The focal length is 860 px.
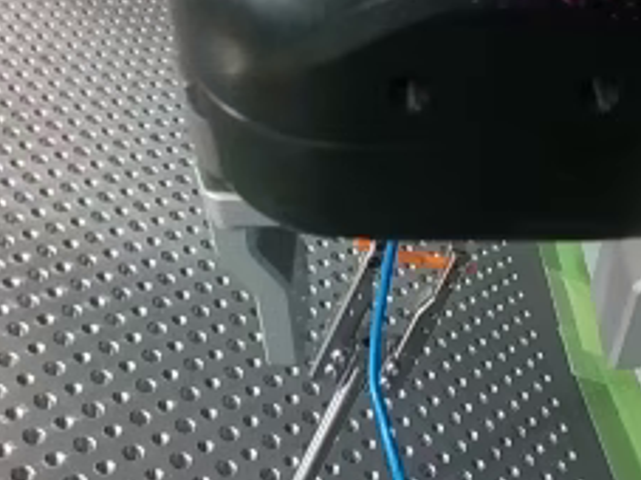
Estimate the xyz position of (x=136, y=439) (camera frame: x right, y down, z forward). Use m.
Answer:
(-0.079, 0.087, 0.375)

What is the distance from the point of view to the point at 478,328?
1.714ft

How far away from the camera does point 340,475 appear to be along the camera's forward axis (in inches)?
15.48

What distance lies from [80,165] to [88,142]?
0.084ft

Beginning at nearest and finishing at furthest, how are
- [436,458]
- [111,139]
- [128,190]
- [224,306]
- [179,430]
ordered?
1. [179,430]
2. [436,458]
3. [224,306]
4. [128,190]
5. [111,139]

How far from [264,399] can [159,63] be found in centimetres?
33.2

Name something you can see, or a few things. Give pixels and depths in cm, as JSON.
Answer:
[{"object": "forked clip", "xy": [348, 320], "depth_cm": 27.0}]

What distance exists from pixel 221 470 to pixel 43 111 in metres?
0.283

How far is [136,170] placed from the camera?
21.22 inches

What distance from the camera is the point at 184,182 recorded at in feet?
1.803

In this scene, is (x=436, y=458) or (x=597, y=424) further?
(x=597, y=424)

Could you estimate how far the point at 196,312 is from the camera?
457mm

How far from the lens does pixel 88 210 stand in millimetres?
493

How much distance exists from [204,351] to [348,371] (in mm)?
162

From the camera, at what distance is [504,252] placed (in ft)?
1.990

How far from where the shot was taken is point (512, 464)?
0.435m

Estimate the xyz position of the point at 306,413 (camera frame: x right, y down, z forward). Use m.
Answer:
(-0.007, 0.086, 0.421)

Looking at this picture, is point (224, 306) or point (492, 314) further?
point (492, 314)
